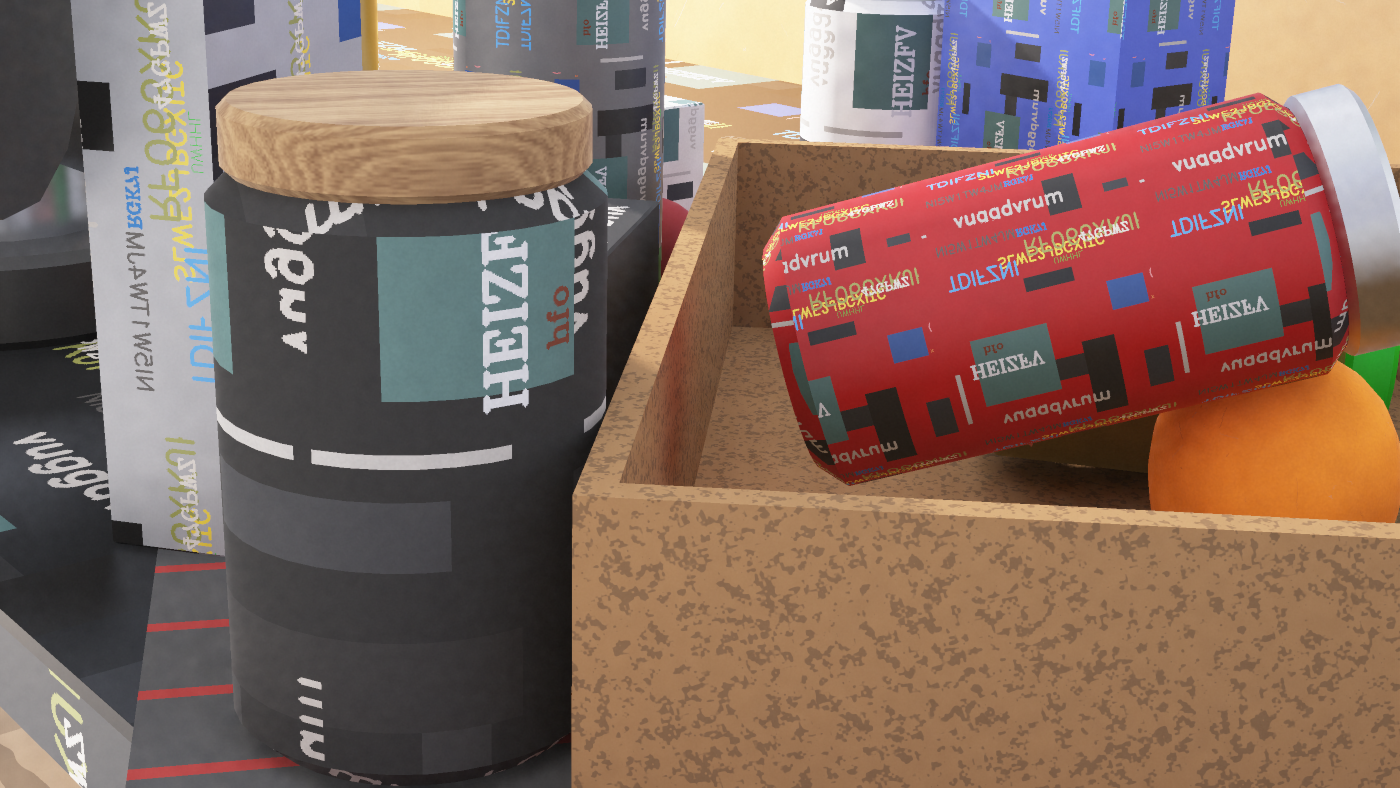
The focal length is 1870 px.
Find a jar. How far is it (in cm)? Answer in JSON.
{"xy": [1087, 283], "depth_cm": 42.2}
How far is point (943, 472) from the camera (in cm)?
57.5
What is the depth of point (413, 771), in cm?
38.6
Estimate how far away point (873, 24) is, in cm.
77.4
